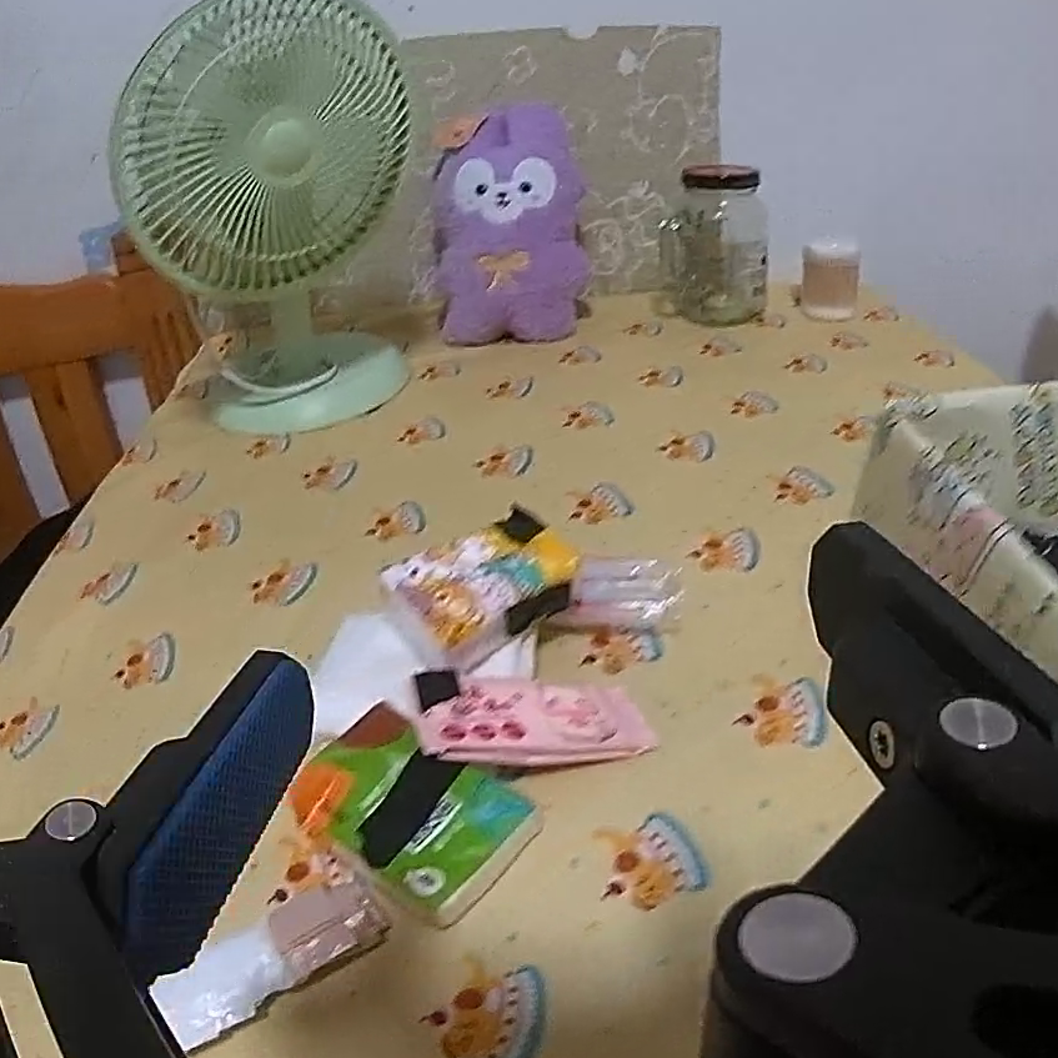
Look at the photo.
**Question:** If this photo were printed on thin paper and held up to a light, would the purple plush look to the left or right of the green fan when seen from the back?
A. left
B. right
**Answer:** A. left

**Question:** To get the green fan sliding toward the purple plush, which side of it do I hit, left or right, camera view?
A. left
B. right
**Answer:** A. left

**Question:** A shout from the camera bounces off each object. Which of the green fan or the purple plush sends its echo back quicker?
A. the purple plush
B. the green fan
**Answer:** B. the green fan

